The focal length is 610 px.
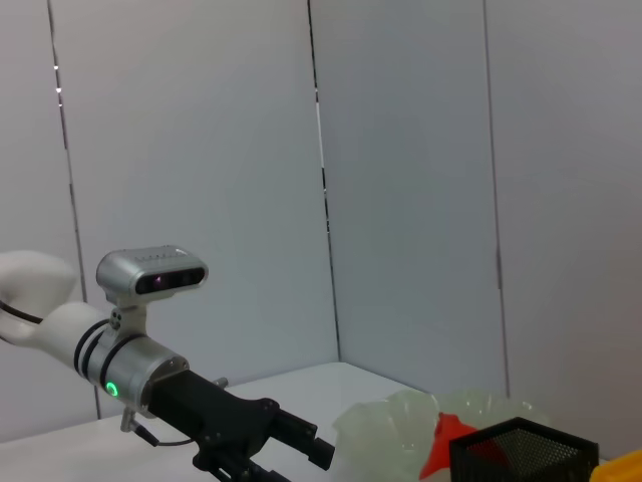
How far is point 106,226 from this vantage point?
2.920ft

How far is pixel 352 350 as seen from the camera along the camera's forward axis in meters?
1.038

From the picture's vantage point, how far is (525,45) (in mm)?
646

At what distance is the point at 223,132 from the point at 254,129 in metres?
0.053

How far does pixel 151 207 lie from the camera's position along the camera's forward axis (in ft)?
3.012

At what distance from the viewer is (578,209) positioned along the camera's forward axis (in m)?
0.612

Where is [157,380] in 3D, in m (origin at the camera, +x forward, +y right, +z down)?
(0.489, -0.136, 0.110)

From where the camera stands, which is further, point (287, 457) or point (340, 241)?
point (340, 241)

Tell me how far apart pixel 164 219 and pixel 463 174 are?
1.495 ft

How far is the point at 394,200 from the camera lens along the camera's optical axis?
88.2cm

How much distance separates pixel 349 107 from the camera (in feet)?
3.150

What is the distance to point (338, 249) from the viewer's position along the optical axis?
3.413 ft

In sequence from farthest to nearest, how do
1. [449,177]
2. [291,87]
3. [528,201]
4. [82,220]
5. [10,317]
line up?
[291,87] → [82,220] → [449,177] → [528,201] → [10,317]

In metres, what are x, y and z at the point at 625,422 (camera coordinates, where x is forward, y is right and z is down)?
(0.595, 0.289, 0.175)

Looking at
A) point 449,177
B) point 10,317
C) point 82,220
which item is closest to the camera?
point 10,317

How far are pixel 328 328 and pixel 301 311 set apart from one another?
0.062 metres

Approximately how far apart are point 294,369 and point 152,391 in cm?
56.6

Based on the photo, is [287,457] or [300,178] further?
[300,178]

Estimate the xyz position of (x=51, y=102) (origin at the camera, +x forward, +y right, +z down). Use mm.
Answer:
(851, -383, -193)

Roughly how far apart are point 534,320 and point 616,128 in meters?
0.226

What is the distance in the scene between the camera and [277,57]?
1.005m

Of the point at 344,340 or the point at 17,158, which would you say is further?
the point at 344,340

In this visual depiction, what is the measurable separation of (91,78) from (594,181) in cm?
68.1
